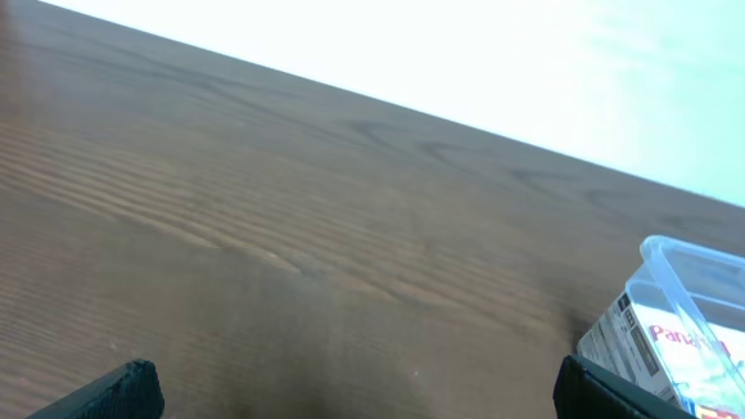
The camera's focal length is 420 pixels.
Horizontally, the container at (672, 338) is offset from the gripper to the right.
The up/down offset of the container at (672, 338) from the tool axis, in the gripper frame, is 9 cm down.
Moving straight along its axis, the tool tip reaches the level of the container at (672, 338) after 12 cm.
